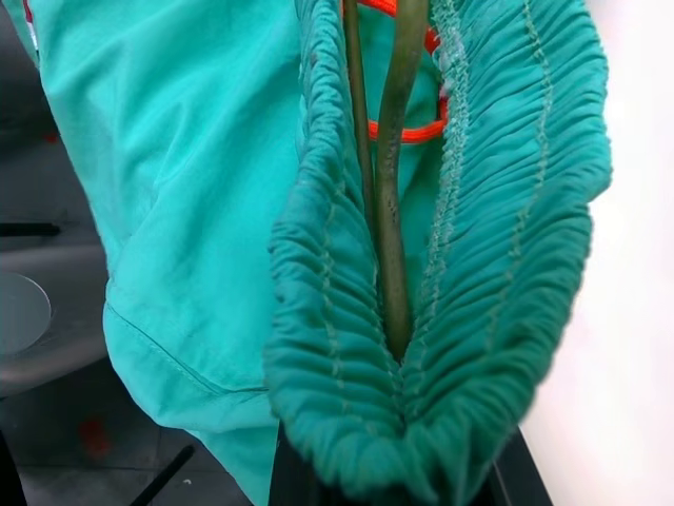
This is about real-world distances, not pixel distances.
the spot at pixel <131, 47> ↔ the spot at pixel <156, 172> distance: 4.6cm
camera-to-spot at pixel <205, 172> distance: 13.9cm
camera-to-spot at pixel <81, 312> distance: 29.8cm
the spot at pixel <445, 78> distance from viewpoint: 9.7cm
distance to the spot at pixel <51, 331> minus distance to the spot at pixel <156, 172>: 13.0cm
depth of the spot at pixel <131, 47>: 14.8cm
